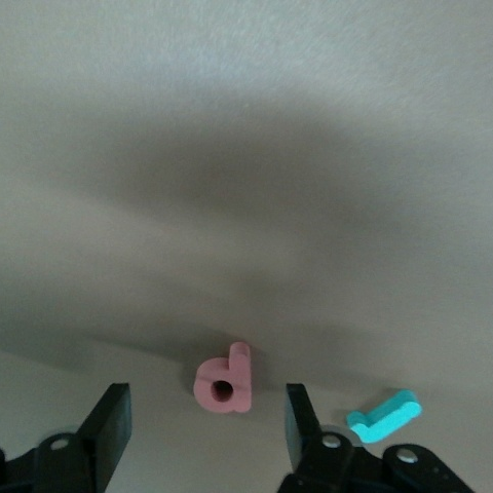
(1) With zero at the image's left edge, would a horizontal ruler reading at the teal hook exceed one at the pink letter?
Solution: Yes.
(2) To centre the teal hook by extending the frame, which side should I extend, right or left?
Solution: Right.
